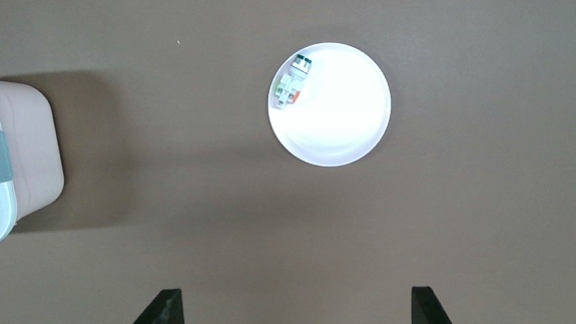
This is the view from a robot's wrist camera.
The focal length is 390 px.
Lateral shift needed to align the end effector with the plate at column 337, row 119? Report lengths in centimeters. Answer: right 3.7
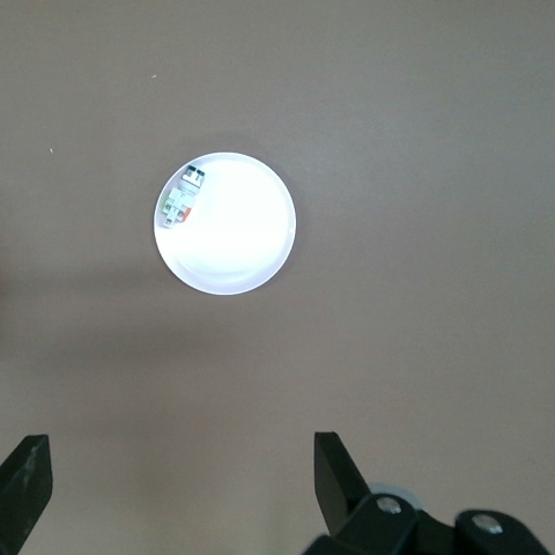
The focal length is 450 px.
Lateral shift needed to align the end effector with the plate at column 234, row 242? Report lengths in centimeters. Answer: right 4.5
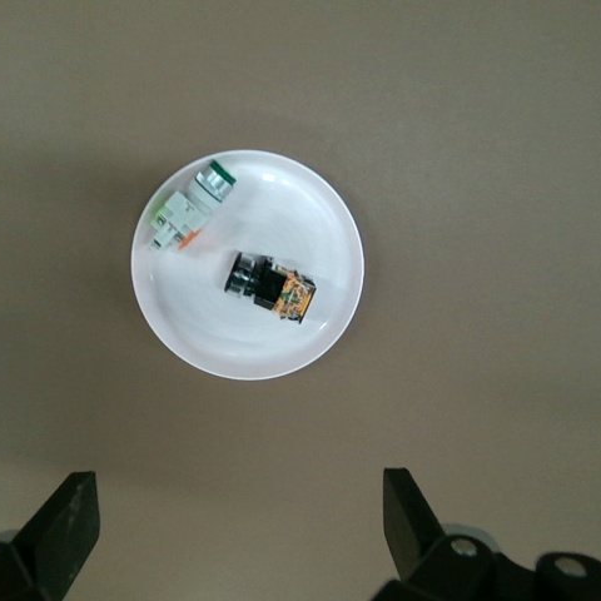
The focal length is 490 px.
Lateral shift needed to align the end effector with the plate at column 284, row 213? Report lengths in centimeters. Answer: right 2.3
